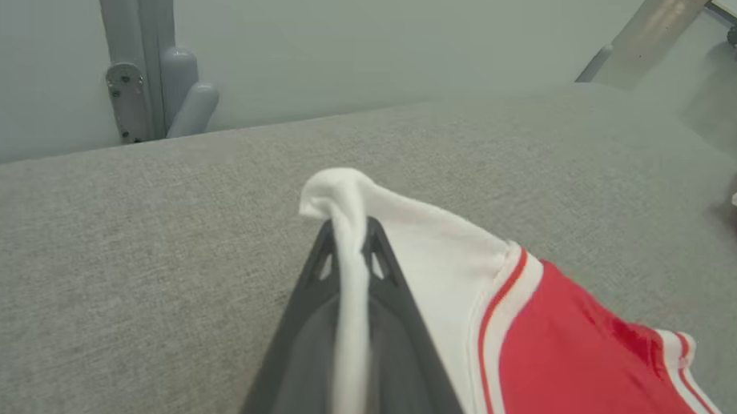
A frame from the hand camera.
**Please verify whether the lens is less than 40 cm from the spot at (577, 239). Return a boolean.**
true

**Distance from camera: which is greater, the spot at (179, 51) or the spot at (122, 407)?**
the spot at (179, 51)

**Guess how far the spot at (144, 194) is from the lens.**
approximately 14.9 cm

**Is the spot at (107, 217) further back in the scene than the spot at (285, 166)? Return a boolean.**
false

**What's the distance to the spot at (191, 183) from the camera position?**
approximately 16.1 cm

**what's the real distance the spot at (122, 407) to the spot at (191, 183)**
approximately 9.0 cm

